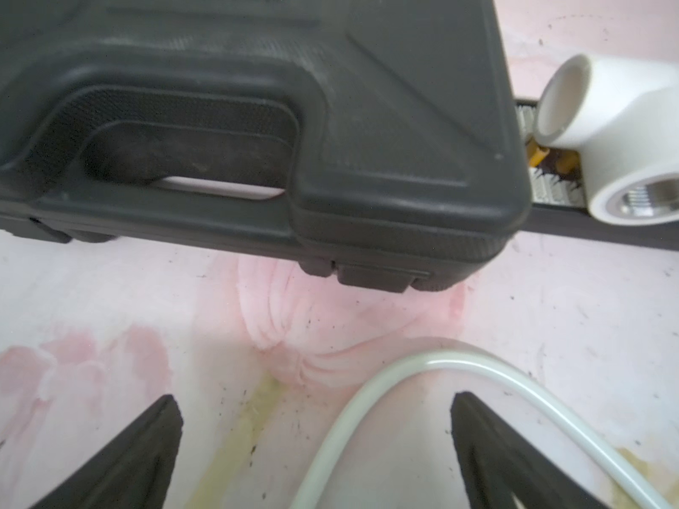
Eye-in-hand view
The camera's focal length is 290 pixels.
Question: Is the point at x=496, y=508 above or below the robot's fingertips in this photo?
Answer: The point at x=496, y=508 appears below the robot's fingertips in the photo.

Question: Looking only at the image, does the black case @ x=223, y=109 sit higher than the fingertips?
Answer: Yes.

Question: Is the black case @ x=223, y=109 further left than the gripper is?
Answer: yes

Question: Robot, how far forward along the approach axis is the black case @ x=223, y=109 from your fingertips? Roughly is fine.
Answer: 5 centimetres along the approach axis.

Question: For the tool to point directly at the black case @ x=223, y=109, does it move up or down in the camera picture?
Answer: Up in the wrist-cam view.

